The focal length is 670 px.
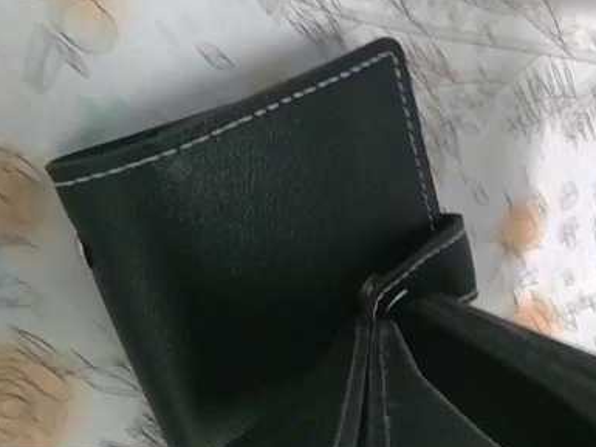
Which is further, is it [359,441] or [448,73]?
[448,73]

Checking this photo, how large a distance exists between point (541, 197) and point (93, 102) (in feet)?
0.425

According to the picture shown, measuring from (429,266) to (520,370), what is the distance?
0.116 ft

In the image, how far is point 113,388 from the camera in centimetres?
13.8

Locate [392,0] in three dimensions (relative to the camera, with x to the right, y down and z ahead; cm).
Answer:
(2.2, -5.2, 15.5)

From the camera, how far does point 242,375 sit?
0.137 m

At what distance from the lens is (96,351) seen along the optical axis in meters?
0.135

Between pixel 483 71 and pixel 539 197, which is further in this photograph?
pixel 539 197

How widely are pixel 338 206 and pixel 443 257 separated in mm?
32

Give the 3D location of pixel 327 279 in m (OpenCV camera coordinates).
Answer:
(0.007, 0.012, 0.142)

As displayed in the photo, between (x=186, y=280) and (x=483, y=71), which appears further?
(x=483, y=71)

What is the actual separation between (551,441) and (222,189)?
7.8 centimetres

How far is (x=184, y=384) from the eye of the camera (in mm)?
131

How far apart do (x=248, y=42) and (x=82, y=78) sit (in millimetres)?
34

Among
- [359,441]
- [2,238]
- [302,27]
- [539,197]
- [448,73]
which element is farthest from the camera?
[539,197]

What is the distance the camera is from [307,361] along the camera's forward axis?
0.145 meters

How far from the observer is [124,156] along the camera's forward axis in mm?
117

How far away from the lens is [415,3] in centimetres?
15.8

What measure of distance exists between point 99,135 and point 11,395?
0.166 feet

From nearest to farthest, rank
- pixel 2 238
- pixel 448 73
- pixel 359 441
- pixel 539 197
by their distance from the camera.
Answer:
pixel 359 441
pixel 2 238
pixel 448 73
pixel 539 197

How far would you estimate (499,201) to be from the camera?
0.607 feet

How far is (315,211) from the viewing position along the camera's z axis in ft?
0.450

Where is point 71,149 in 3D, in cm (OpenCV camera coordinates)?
(-4.0, -1.3, 12.6)
